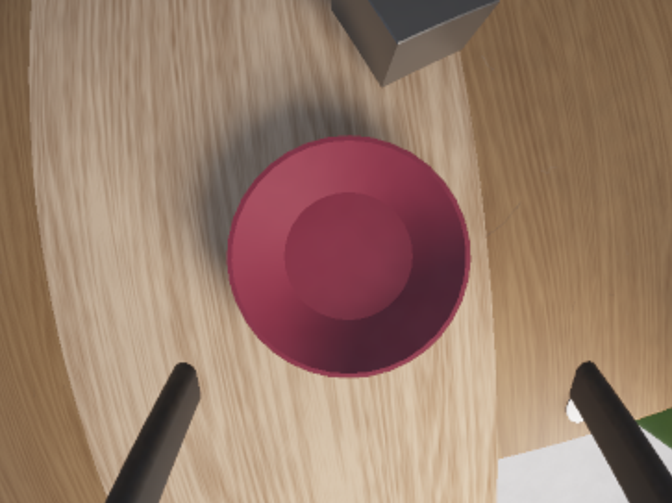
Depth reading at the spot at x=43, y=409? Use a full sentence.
The camera sees the spot at x=43, y=409 at a depth of 11.5 inches.
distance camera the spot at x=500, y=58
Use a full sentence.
The spot at x=500, y=58 has a depth from the camera of 11.0 inches.
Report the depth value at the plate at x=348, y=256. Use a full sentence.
Relative to the camera, the plate at x=348, y=256 sits at a depth of 11.1 inches.
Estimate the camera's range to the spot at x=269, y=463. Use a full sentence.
Seen from the camera, the spot at x=269, y=463 lies at a depth of 11.6 inches.
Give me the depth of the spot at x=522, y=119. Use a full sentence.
The z-distance from the camera to the spot at x=522, y=119 is 11.1 inches.
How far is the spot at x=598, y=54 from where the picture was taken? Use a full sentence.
The camera is separated from the spot at x=598, y=54 by 11.0 inches.
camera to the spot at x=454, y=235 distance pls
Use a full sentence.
The distance between the camera and the spot at x=454, y=235 comes out to 10.4 inches.
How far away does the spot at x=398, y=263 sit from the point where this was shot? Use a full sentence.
The depth of the spot at x=398, y=263 is 11.1 inches.
